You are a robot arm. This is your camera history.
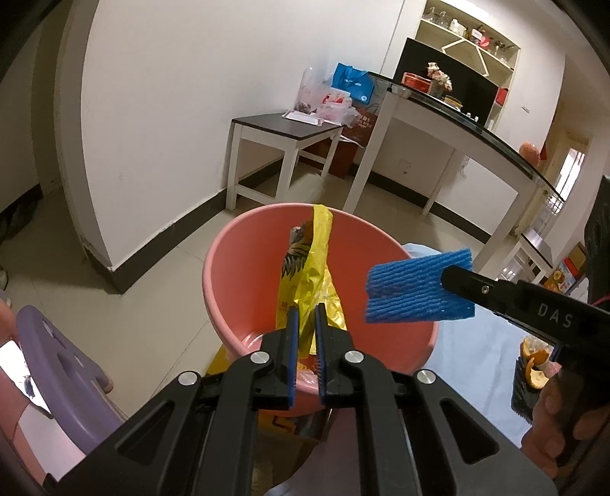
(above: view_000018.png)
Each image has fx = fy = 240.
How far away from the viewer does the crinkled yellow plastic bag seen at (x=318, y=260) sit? about 12.5 cm
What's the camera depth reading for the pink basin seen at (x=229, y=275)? about 22.1 cm
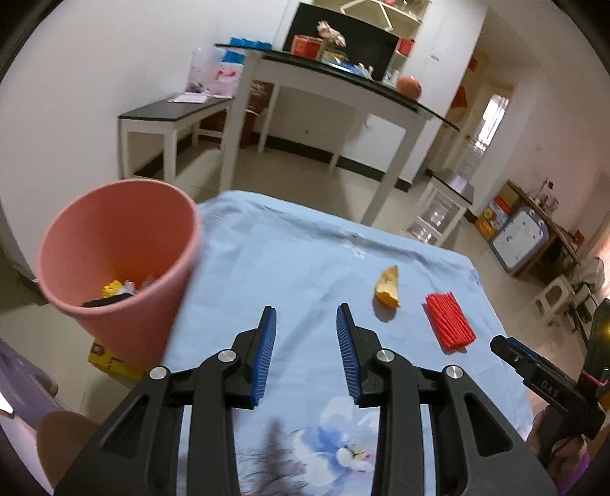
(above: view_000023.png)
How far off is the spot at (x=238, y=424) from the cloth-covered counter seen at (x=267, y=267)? about 17.3 cm
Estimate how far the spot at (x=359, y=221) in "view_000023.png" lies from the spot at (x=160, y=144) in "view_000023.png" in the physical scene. about 130.3 cm
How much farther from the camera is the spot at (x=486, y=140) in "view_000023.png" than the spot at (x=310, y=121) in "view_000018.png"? 109.0 cm
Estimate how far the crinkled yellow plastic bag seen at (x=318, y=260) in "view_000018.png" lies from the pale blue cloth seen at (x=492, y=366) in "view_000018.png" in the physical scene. about 27.3 cm
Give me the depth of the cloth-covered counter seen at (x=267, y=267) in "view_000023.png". about 26.9 cm
